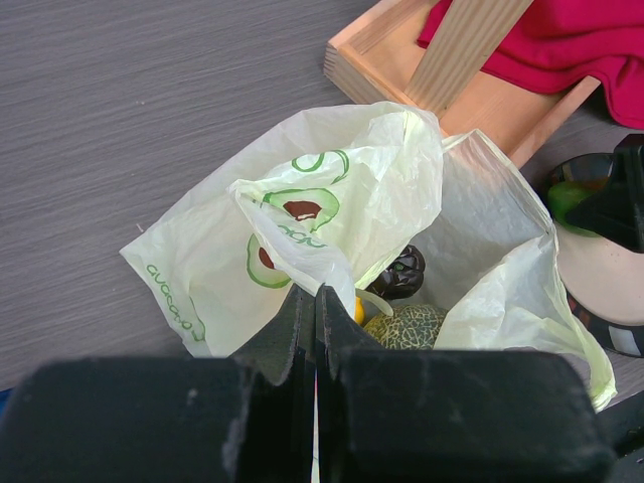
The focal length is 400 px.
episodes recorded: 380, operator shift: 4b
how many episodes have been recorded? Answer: 380 episodes
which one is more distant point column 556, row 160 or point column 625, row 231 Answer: point column 556, row 160
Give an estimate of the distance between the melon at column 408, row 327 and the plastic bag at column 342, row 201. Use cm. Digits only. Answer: 13.3
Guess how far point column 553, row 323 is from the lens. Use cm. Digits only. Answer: 29.5
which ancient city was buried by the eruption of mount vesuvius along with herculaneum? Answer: it was pompeii, buried in 79 ad.
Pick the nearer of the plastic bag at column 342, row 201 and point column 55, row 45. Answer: plastic bag at column 342, row 201
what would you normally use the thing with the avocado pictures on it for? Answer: carrying groceries or other items
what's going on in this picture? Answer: a black gripper is over an open whitish bag with avocado prints and some produce-like items inside, with a wooden box and red cloth nearby on a dark grey surface.
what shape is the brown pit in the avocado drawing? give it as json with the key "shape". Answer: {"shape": "round"}
